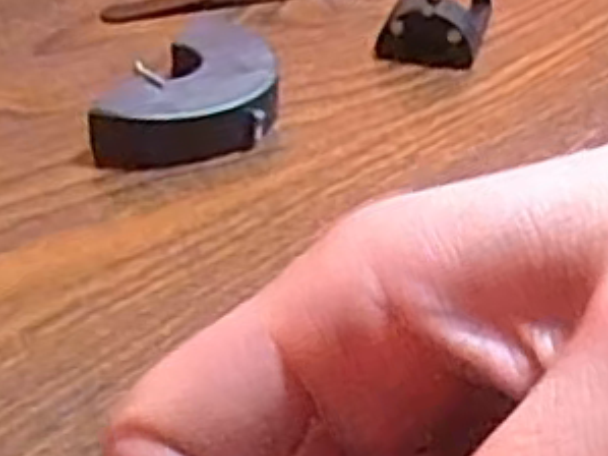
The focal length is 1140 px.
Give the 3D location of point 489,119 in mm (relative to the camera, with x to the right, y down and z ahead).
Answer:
(52, -30, 314)

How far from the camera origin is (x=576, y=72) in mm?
342

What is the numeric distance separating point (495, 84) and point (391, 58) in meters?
0.034

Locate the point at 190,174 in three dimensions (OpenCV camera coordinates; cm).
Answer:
(-2.7, -1.3, 28.3)

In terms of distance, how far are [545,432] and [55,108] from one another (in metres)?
0.220

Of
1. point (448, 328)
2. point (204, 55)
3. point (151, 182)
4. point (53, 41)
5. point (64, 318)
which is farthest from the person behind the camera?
point (53, 41)

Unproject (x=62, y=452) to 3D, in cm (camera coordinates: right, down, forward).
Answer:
(-4.1, 3.9, 20.3)

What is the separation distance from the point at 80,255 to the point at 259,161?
2.24 inches

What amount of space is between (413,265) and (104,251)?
0.132 meters

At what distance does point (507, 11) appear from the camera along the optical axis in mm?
377

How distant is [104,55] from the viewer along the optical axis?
334 mm

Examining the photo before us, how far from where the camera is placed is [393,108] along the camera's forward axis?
318 mm

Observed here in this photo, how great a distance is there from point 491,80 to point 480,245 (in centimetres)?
20.8

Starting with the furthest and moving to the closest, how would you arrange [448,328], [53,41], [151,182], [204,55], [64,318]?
[53,41]
[204,55]
[151,182]
[64,318]
[448,328]

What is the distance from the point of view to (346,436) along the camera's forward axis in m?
0.145

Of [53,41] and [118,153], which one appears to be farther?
[53,41]

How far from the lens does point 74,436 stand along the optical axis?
20.6 cm

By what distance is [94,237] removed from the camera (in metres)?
0.260

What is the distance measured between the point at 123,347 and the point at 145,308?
0.49 inches

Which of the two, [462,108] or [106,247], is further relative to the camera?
[462,108]

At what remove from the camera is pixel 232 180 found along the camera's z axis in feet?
0.923

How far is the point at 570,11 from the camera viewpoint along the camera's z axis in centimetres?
38.1
